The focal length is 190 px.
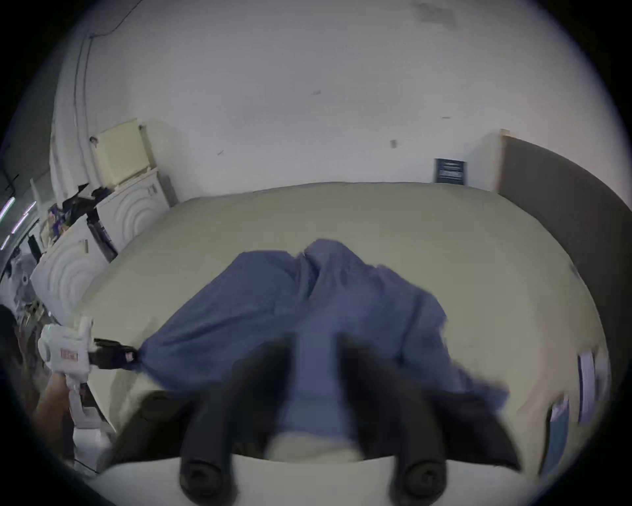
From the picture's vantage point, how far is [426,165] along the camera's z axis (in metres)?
0.761

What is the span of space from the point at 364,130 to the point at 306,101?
0.316 m

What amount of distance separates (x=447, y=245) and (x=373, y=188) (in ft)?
1.506

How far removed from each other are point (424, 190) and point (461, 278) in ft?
1.706

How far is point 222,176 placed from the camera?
1047 millimetres

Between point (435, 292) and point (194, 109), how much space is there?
1.454 metres

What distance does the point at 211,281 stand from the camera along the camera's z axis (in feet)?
1.300

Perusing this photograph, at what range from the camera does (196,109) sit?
772 millimetres

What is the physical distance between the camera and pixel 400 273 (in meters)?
0.350

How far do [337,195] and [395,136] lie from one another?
0.431 m

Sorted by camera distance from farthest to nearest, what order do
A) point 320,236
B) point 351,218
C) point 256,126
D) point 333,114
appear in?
point 256,126
point 333,114
point 351,218
point 320,236

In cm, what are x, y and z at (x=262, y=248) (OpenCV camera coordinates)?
(-14.5, -1.4, 49.3)

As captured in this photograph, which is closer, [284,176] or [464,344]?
[464,344]

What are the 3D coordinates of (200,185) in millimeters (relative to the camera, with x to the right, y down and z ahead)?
(-832, -488, 1123)

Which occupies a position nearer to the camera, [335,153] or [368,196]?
[368,196]

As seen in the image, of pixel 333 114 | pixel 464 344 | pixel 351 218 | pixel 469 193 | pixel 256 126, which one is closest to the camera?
pixel 464 344

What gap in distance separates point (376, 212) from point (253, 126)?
80.3cm

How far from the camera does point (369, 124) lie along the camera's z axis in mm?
718

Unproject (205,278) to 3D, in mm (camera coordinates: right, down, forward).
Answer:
(-283, 64, 423)

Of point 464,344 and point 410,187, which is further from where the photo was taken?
point 410,187

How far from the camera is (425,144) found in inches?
27.59

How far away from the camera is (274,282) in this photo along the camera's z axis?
14.03 inches

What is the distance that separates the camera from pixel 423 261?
0.366 metres
